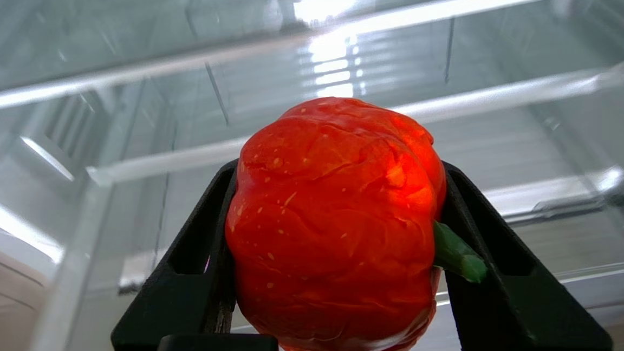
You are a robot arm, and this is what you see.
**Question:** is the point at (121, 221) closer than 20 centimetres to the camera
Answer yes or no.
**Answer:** No.

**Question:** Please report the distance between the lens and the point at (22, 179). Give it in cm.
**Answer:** About 25.9 centimetres.

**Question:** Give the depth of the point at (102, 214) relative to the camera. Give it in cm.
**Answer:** About 30.9 centimetres.

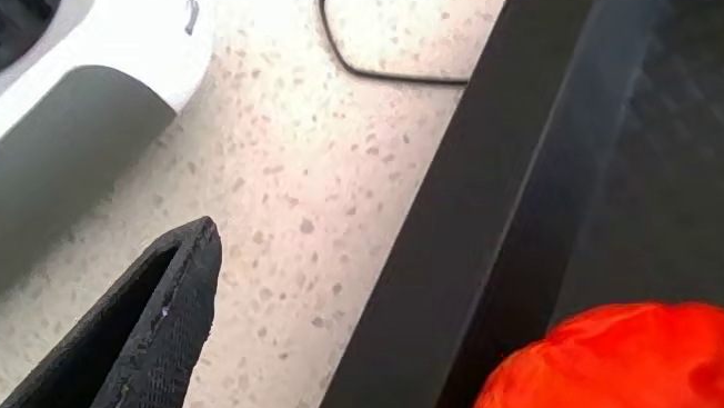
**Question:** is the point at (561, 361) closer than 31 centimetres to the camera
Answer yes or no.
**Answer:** Yes.

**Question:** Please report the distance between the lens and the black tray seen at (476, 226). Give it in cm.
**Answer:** About 19.3 centimetres.

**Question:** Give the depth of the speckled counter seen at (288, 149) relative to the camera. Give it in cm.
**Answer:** About 26.7 centimetres.

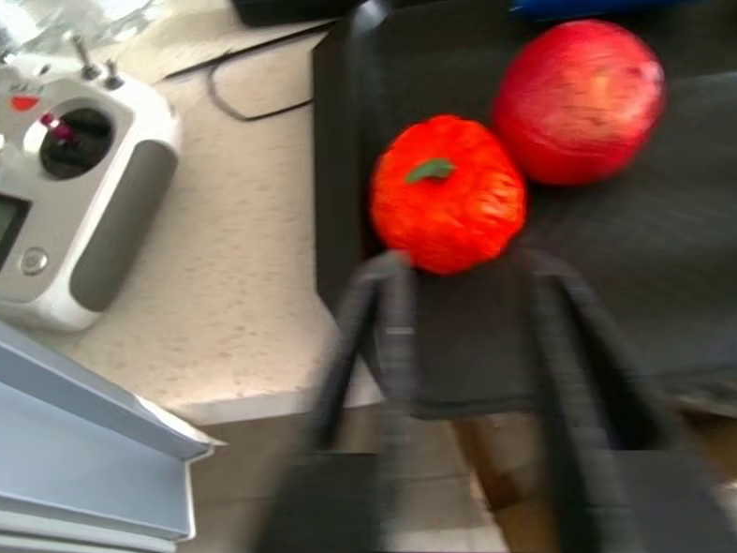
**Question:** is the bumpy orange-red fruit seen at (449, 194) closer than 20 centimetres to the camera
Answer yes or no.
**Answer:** No.

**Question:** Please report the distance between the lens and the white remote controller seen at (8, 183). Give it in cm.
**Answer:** About 37.6 centimetres.

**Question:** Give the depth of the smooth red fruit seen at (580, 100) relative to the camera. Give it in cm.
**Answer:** About 29.9 centimetres.

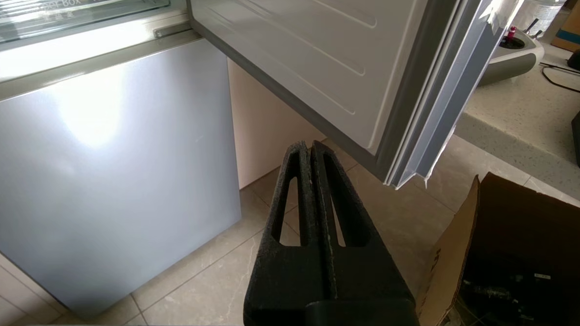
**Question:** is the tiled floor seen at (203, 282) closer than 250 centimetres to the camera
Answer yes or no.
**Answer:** Yes.

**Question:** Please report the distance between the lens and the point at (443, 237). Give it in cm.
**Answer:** About 115.2 centimetres.

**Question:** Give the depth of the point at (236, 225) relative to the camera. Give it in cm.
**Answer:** About 127.5 centimetres.

